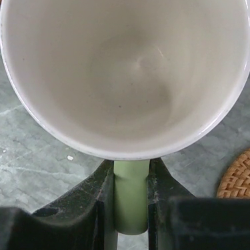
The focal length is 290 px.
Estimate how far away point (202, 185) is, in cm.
21.9
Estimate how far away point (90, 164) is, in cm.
21.4
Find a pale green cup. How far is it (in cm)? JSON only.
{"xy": [126, 59], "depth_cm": 14.4}
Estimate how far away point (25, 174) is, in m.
0.212
